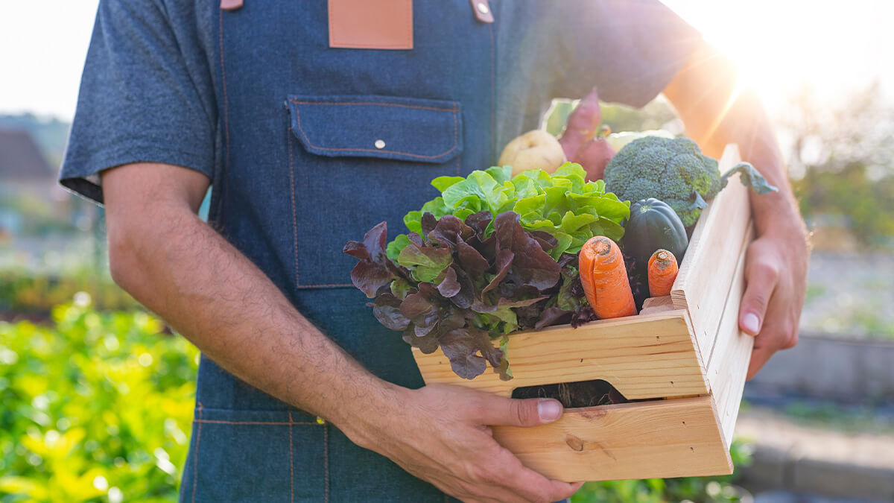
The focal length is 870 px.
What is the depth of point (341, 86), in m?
1.117
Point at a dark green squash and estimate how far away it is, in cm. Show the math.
Location: (653, 231)
Edges: (626, 222), (688, 243)
Apparent size = sqrt((688 - 626)^2 + (243 - 222)^2) = 65 px
True size ≈ 6.8 cm
Depth = focal length * true size / apparent size = 870 * 6.8 / 65 = 91.0 cm
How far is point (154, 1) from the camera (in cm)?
107.8
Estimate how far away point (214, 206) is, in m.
1.154
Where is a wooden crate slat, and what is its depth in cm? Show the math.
Location: (595, 356)
Edges: (419, 364), (697, 354)
Apparent size = sqrt((697 - 419)^2 + (364 - 354)^2) = 278 px
True size ≈ 28.1 cm
Depth = focal length * true size / apparent size = 870 * 28.1 / 278 = 87.9 cm
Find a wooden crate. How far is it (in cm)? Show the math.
Location: (644, 368)
Edges: (531, 467), (751, 239)
Apparent size = sqrt((751 - 531)^2 + (467 - 239)^2) = 317 px
True size ≈ 32.9 cm
Depth = focal length * true size / apparent size = 870 * 32.9 / 317 = 90.3 cm
